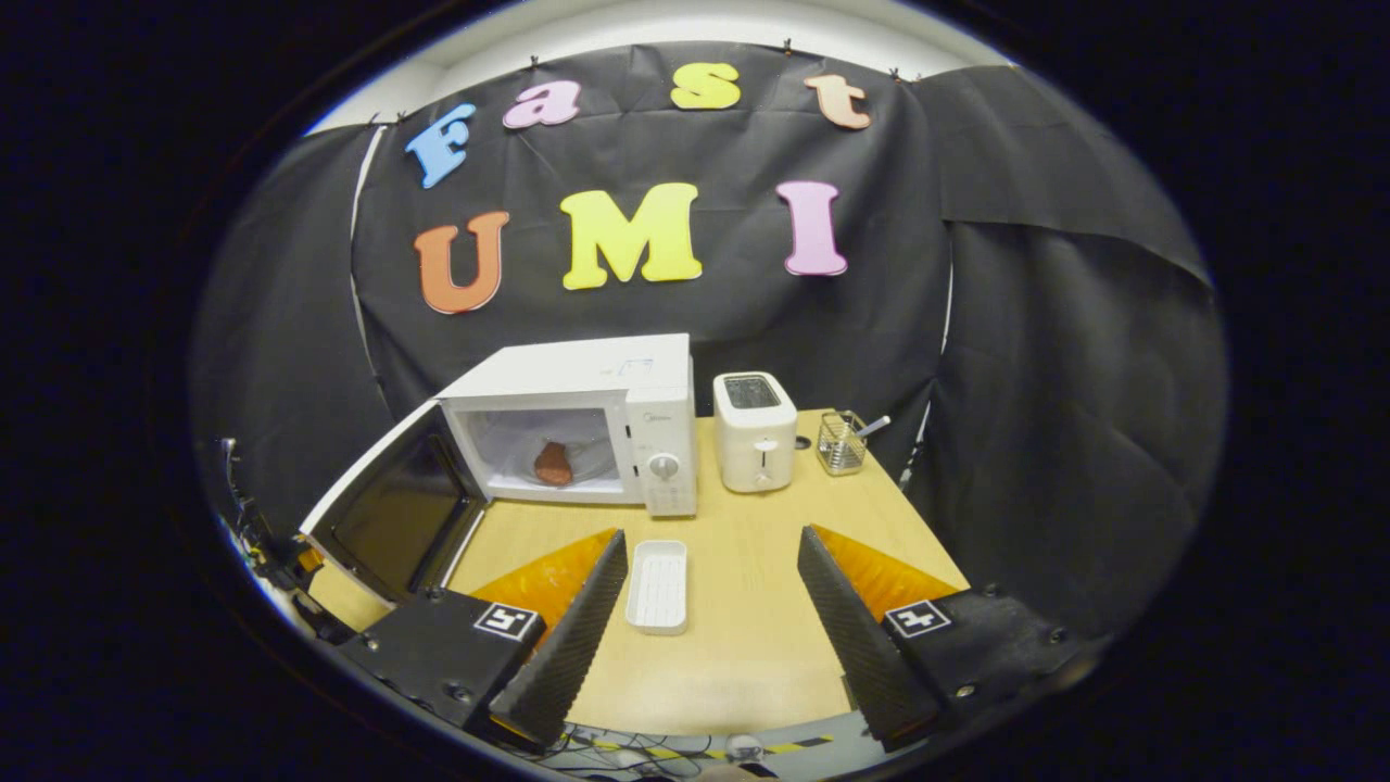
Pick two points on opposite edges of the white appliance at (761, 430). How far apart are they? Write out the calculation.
Real size ≈ 12.4 cm
Opposite edges: (717, 434), (795, 428)
Size in pixels = √((795 - 717)² + (434 - 428)²) = 78 px
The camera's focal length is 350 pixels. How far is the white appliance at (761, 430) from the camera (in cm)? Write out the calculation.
Depth = focal length · real size / size in pixels = 350 · 12.4 / 78 = 55.6 cm
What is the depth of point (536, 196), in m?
0.688
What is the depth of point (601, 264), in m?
0.809
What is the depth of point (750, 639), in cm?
31.3
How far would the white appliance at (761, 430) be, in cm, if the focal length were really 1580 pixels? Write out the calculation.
Depth = focal length · real size / size in pixels = 1580 · 12.4 / 78 = 251.2 cm
